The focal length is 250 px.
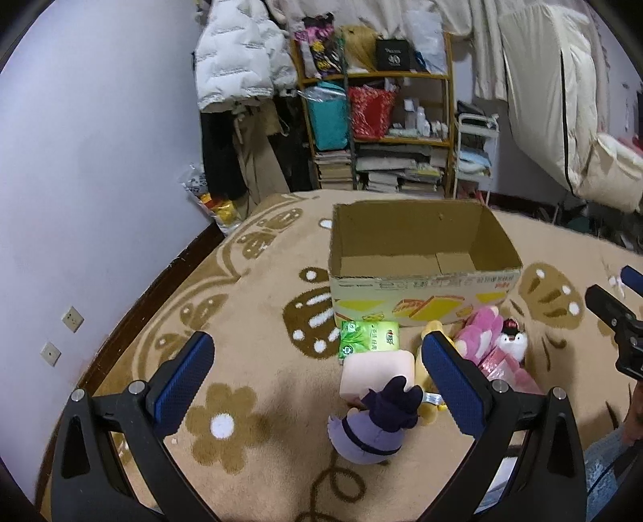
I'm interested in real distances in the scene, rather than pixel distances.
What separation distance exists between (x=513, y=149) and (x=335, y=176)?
1.06 m

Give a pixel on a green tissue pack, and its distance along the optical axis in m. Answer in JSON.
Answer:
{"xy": [370, 339], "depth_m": 0.283}

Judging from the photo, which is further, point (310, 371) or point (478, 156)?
point (478, 156)

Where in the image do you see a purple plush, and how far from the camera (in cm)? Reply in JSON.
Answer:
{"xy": [373, 425], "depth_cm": 18.4}

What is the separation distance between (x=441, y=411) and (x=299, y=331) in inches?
8.51

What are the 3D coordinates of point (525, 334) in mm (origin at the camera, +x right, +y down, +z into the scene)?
(276, 97, 232)

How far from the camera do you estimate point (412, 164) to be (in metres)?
1.08

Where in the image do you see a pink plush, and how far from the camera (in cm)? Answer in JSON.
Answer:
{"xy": [478, 333], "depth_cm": 23.4}

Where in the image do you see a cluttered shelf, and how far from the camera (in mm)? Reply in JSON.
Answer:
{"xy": [377, 120], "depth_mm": 963}

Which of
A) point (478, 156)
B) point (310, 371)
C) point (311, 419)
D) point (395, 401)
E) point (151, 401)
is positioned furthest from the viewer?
point (478, 156)

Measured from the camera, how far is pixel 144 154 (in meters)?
0.86

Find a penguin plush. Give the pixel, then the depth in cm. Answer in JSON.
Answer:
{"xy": [510, 341], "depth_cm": 23.6}

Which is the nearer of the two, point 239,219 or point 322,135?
point 322,135

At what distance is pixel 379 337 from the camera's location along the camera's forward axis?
0.28 metres

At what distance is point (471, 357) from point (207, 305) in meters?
0.41

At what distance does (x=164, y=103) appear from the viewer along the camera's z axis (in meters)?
0.85

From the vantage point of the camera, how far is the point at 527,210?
1122 millimetres

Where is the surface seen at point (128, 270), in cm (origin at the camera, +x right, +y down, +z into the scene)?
(-87.3, 4.0, 89.7)

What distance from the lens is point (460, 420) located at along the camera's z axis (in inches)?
2.46

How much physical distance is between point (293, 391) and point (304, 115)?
114.2 centimetres

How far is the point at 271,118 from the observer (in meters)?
1.04

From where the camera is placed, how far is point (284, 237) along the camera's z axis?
49.6cm

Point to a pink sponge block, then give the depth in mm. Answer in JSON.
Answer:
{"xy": [375, 371], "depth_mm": 235}
